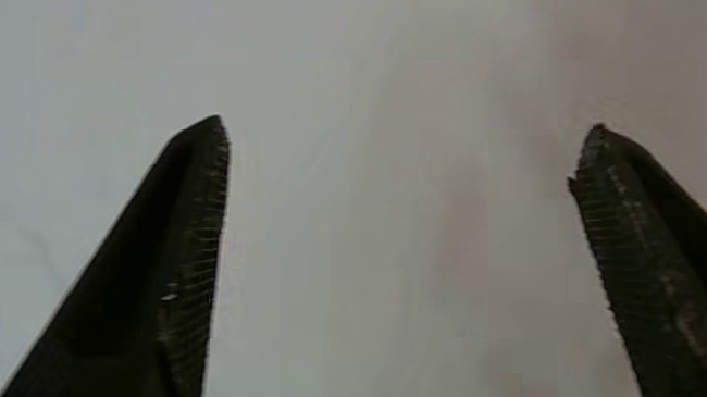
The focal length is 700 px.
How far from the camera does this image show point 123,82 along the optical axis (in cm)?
33.7

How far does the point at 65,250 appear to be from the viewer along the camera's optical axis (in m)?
0.34

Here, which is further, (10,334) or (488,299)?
(10,334)

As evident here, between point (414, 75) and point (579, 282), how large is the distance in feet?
0.31

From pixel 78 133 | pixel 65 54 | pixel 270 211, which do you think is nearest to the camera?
pixel 270 211

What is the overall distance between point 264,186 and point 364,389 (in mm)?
88

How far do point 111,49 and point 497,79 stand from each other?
0.20 meters

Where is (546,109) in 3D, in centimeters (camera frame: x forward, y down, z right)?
(24.0, -3.1, 6.6)

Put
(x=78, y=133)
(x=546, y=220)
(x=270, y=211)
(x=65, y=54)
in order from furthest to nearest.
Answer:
(x=65, y=54) → (x=78, y=133) → (x=270, y=211) → (x=546, y=220)

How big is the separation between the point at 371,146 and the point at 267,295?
0.240 ft

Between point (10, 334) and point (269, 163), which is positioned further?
point (10, 334)

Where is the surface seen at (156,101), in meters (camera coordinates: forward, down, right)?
(0.322, -0.045, -0.090)

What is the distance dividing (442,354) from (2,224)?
1.102 feet

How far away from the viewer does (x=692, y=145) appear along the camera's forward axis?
0.22 metres

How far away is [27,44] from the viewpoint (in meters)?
0.48

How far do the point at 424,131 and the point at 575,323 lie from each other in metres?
0.08

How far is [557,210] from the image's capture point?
0.23 metres

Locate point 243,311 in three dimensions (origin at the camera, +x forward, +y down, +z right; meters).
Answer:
(0.289, 0.045, -0.045)

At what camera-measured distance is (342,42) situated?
28.0 cm

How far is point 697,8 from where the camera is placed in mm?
226

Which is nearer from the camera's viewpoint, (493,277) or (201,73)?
(493,277)

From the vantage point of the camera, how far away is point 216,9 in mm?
317

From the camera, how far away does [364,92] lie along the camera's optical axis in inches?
10.68
